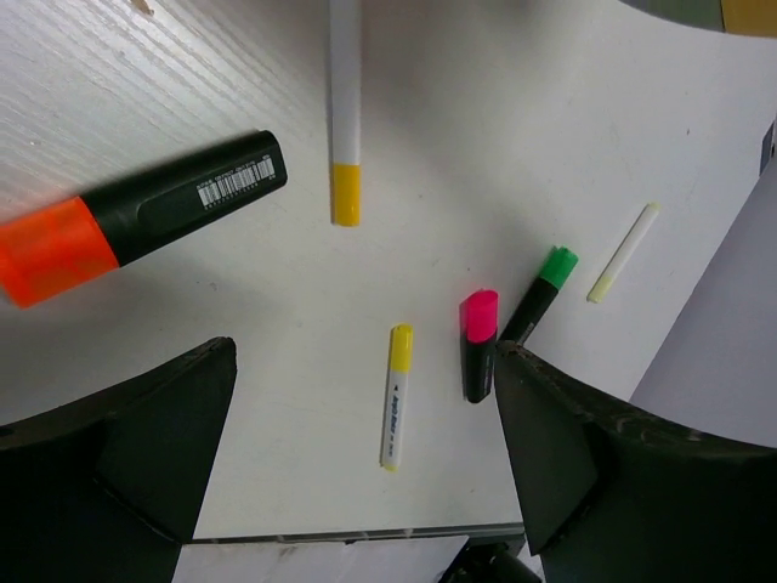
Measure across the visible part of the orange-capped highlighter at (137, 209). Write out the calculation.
Physical size ~ 2.5 cm
Edge pixels: (125, 179), (154, 249)
Size in the image = sqrt((154 - 125)**2 + (249 - 179)**2) = 76 px
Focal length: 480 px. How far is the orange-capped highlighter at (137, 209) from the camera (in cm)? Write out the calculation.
Depth = focal length * physical size / size in the image = 480 * 2.5 / 76 = 15.8 cm
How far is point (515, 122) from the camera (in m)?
0.298
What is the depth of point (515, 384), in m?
0.125
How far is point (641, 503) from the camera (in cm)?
6.5
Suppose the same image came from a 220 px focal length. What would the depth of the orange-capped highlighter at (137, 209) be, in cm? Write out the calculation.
Depth = focal length * physical size / size in the image = 220 * 2.5 / 76 = 7.2 cm
